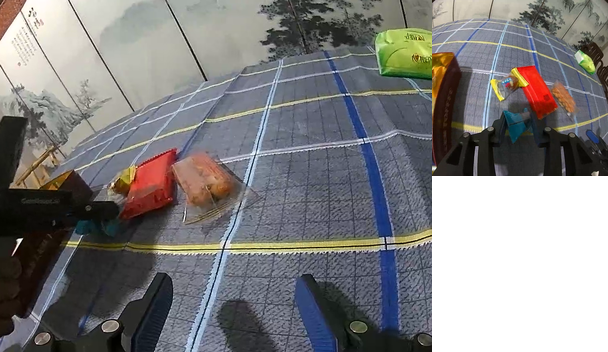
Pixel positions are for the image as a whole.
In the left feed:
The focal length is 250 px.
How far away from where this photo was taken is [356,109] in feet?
0.76

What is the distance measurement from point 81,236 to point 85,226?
0.06m

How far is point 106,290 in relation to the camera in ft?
0.58

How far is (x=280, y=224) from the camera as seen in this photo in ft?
0.52

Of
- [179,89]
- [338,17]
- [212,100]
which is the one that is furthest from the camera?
[179,89]

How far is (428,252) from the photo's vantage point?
9.1 centimetres

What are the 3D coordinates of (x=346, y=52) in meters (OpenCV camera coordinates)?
(0.263, -0.270, 0.418)

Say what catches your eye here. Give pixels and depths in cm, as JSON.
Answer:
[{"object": "green tissue pack", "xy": [417, 57], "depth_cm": 21.8}]

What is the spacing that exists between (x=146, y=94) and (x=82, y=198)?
1.06 metres

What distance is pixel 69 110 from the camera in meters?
1.54

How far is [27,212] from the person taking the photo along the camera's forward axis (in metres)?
0.15

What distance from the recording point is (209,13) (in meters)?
0.91

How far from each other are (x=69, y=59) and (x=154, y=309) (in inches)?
66.23

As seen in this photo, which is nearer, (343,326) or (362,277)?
(343,326)

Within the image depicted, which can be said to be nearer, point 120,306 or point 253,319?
point 253,319

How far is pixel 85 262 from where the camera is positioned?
0.22 metres

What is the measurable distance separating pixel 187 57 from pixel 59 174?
775mm

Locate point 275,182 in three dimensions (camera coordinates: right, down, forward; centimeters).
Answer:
(4.7, 0.4, 19.3)
